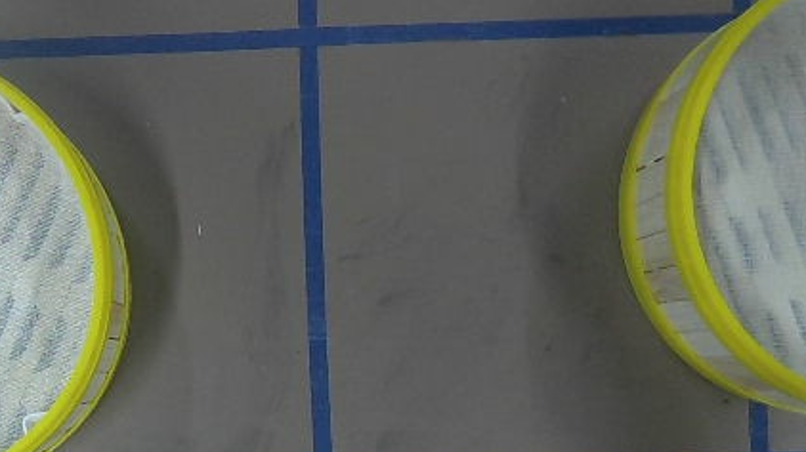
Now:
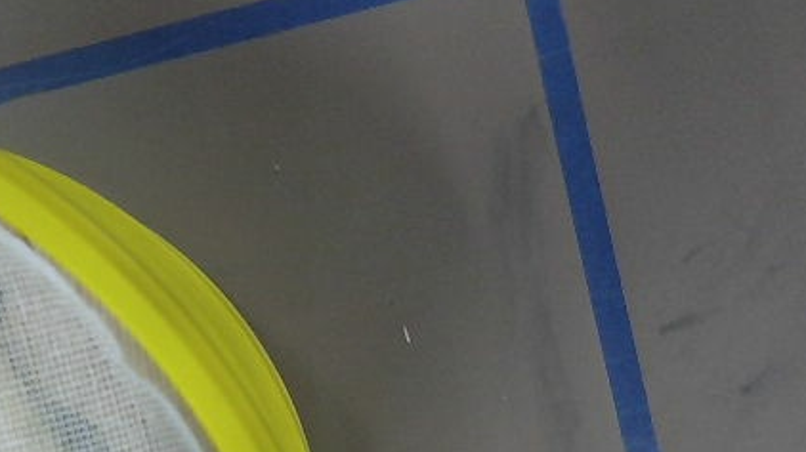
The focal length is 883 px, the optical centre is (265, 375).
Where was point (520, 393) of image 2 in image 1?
[255, 276]
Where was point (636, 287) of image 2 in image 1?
[330, 231]
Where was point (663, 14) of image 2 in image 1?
[373, 87]
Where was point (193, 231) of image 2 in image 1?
[94, 149]
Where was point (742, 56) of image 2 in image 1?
[411, 118]
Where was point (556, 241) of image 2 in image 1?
[291, 197]
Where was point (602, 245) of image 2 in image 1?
[316, 204]
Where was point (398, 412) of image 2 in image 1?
[185, 272]
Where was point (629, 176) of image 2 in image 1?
[337, 170]
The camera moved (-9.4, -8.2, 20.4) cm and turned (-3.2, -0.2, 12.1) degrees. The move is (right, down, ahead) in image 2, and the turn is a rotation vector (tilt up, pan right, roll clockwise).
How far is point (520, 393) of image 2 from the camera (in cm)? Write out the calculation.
Match in image 1: (255, 276)
Lens distortion: small
With the camera's turn undone = (255, 276) rotated by (3.2, 0.2, -12.1) degrees = (232, 230)
Shift in x = 232 − 520 = -288 px
Pixels from centre = 232 − 265 = -33 px
Depth = (focal length × move right − pixels from centre × move ahead) / shift = (883 × (-9.4) − (-33) × 20.4) / (-288) = (-8300.2 − (-673.2)) / (-288) = -7627 / (-288) = 26.5 cm
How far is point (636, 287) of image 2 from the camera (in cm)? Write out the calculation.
Match in image 1: (330, 231)
Lens distortion: small
With the camera's turn undone = (330, 231) rotated by (3.2, 0.2, -12.1) degrees = (297, 169)
Shift in x = 297 − 636 = -339 px
Pixels from centre = 297 − 265 = 32 px
Depth = (focal length × move right − pixels from centre × move ahead) / shift = (883 × (-9.4) − 32 × 20.4) / (-339) = (-8300.2 − 652.8) / (-339) = -8953 / (-339) = 26.4 cm
